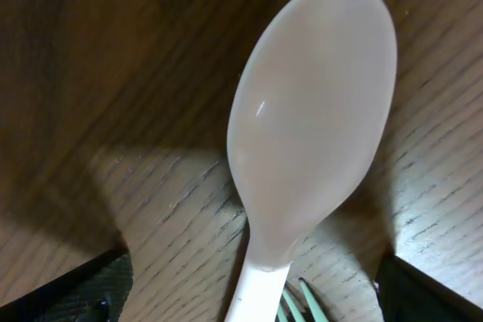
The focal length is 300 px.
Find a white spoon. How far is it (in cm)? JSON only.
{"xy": [313, 98], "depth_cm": 6.2}
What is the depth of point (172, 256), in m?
0.09
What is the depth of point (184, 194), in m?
0.08
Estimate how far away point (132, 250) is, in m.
0.09
